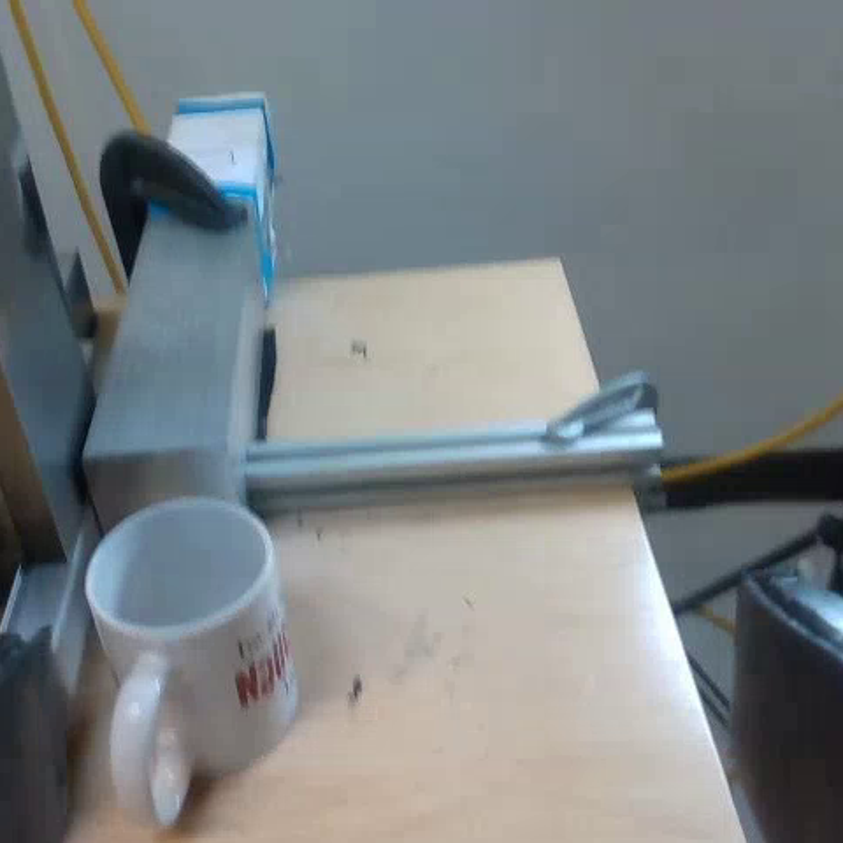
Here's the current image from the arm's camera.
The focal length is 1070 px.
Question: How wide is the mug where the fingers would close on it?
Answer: About 77 mm across.

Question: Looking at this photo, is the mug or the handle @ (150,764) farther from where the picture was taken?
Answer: I think the mug.

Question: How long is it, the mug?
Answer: My estimate is 124 mm.

